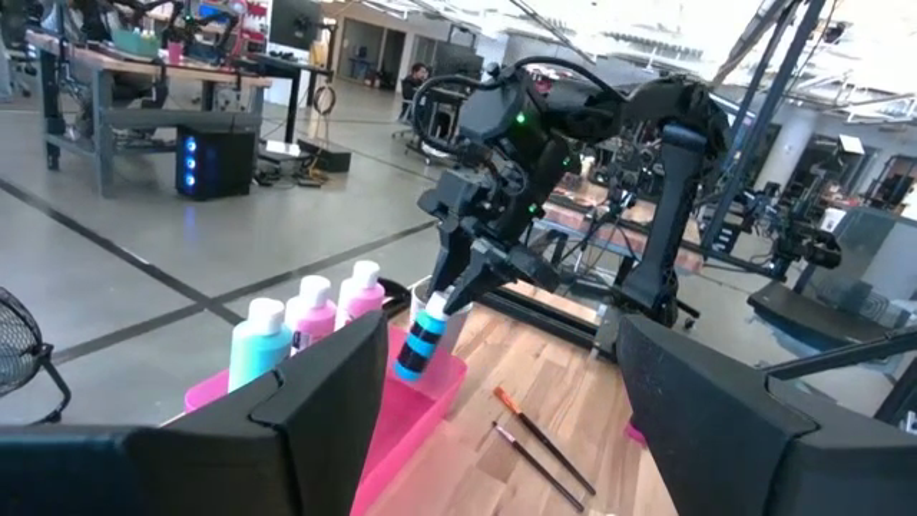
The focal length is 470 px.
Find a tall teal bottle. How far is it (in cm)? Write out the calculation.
Location: (262, 337)
Endpoints: (233, 343), (290, 348)
Span in the image = √((290 − 233)² + (348 − 343)²) = 57 px
Actual span ≈ 4.6 cm
Distance = focal length × actual span / span in the image = 470 × 4.6 / 57 = 37.9 cm
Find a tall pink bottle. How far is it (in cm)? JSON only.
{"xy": [310, 307], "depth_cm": 45.0}
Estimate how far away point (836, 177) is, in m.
3.956
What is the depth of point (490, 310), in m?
0.867
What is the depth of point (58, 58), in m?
2.893
